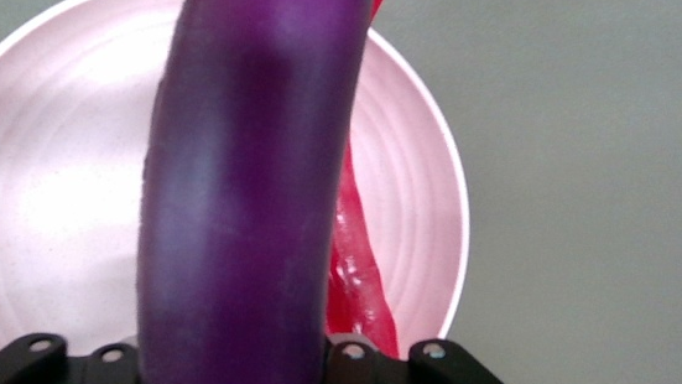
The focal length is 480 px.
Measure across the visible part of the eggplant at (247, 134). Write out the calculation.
Physical size ≈ 3.2 cm
Edge pixels: (152, 121), (344, 148)
Size in pixels = sqrt((344 - 152)^2 + (148 - 121)^2) = 194 px
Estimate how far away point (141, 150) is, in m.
0.18
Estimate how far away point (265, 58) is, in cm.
7.0
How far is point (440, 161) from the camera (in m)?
0.18
